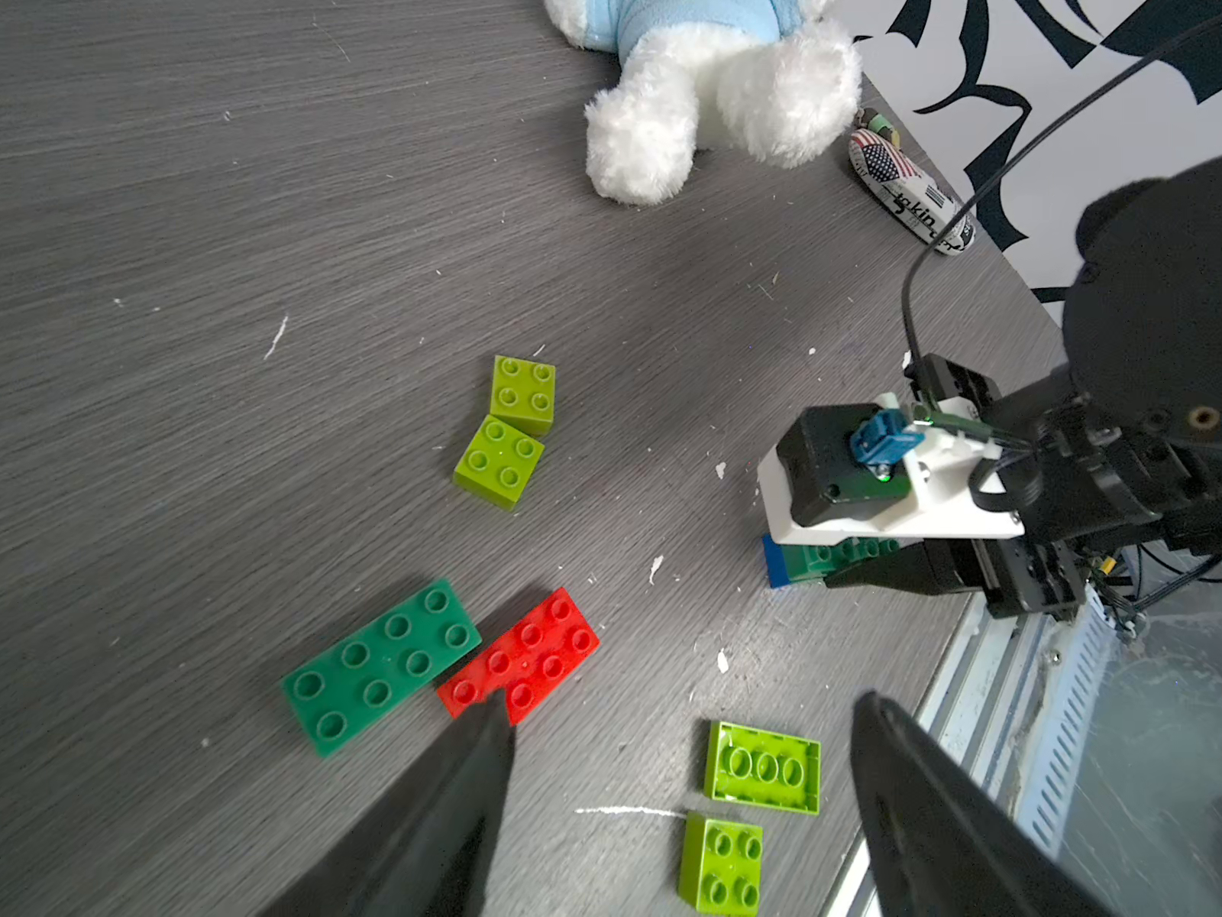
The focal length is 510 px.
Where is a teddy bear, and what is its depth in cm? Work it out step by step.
Location: (742, 74)
Edge pixels: (589, 102), (858, 102)
Apparent size = 858 - 589 = 269 px
Real size ≈ 15.9 cm
Distance = focal length · real size / apparent size = 510 · 15.9 / 269 = 30.1 cm
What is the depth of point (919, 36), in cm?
61.6
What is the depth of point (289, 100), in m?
0.28
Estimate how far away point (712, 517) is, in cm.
31.1
